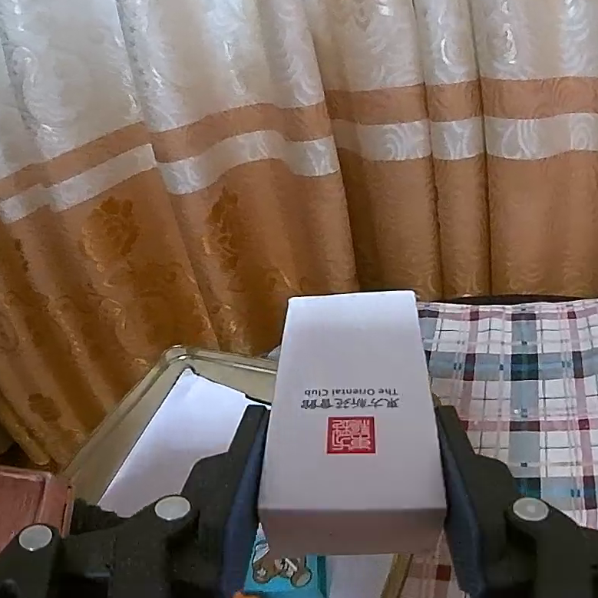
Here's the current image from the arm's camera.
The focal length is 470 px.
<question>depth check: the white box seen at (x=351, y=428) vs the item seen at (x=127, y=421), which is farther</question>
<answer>The item seen at (x=127, y=421)</answer>
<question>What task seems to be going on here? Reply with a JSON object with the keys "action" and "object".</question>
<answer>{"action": "holding or moving", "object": "white box with a red square seal"}</answer>
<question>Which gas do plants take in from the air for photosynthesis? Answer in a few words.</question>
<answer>Carbon dioxide</answer>
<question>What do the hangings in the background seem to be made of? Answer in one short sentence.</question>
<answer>They seem to be made of woven fabric with a slightly shiny pattern.</answer>
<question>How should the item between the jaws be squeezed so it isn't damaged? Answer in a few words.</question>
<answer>Gently, to avoid crushing it</answer>
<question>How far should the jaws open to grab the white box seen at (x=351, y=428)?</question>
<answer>About 1.5 in</answer>
